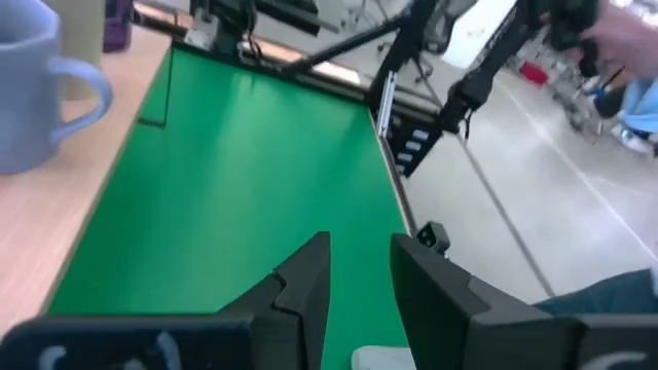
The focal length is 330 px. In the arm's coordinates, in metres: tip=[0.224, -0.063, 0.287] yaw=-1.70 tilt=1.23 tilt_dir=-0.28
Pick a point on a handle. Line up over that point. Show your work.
Handle: pixel (63, 66)
Spot straight below the gripper: below the image
Gap right in the image ~ -0.172 m
Gap up in the image ~ 0.141 m
Image right, in the arm's axes = (cos(yaw), sin(yaw)) = (cos(-1.70), sin(-1.70)) = (-0.129, -0.992)
Image up, in the arm's axes = (-sin(yaw), cos(yaw)) = (0.992, -0.129)
Move = gap right * image right + gap up * image up = -0.172 * (-0.129, -0.992) + 0.141 * (0.992, -0.129) = (0.162, 0.152) m
New position = tip + move = (0.224, -0.063) + (0.162, 0.152) = (0.386, 0.089) m
Length of the move = sqrt(0.162**2 + 0.152**2) = 0.222 m
Lined up before moving (within 0.02 m)? 0.222 >= 0.02, so no
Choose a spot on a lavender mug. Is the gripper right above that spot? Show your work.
Lavender mug: pixel (35, 130)
Spot straight below the gripper: below the image
Gap right in the image ~ -0.182 m
Gap up in the image ~ 0.123 m
Image right, in the arm's axes = (cos(yaw), sin(yaw)) = (cos(-1.70), sin(-1.70)) = (-0.129, -0.992)
Image up, in the arm's axes = (-sin(yaw), cos(yaw)) = (0.992, -0.129)
Move = gap right * image right + gap up * image up = -0.182 * (-0.129, -0.992) + 0.123 * (0.992, -0.129) = (0.145, 0.165) m
New position = tip + move = (0.224, -0.063) + (0.145, 0.165) = (0.369, 0.102) m
Length of the move = sqrt(0.145**2 + 0.165**2) = 0.220 m
Lined up (within 0.02 m)? 0.220 >= 0.02, so no
